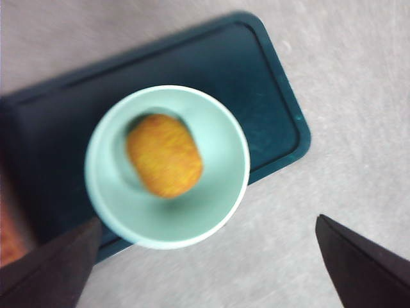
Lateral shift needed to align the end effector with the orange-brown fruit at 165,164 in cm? Left 3.6 centimetres.
